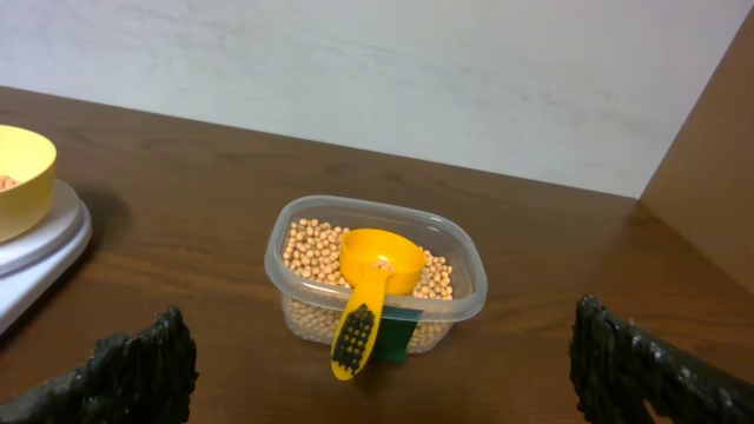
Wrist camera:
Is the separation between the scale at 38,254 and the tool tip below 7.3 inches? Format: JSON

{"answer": false}

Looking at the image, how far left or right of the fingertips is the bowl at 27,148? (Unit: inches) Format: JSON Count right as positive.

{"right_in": -10.5}

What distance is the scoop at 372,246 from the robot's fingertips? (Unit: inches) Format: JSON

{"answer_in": 8.5}

